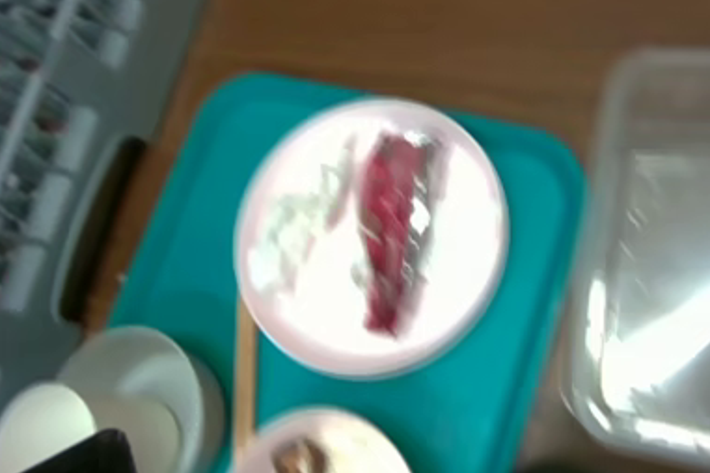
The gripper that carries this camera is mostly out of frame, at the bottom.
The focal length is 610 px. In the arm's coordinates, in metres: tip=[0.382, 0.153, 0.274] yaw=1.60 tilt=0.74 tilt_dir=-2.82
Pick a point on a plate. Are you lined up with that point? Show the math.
Plate: at (308, 308)
Where the gripper would land if lowered vertically: (541, 428)
Offset right in the picture ~ -0.153 m
Offset up in the picture ~ 0.076 m
Picture right, in the arm's axes = (cos(yaw), sin(yaw)) = (cos(1.60), sin(1.60)) = (-0.029, 1.000)
Picture up, in the arm's axes = (-sin(yaw), cos(yaw)) = (-1.000, -0.029)
Move = offset right * picture right + offset up * picture up = -0.153 * (-0.029, 1.000) + 0.076 * (-1.000, -0.029) = (-0.072, -0.155) m
New position = tip + move = (0.382, 0.153) + (-0.072, -0.155) = (0.310, -0.002) m
Distance to move = sqrt((-0.072)**2 + (-0.155)**2) = 0.171 m
Lined up (within 0.02 m)? 0.171 >= 0.02, so no
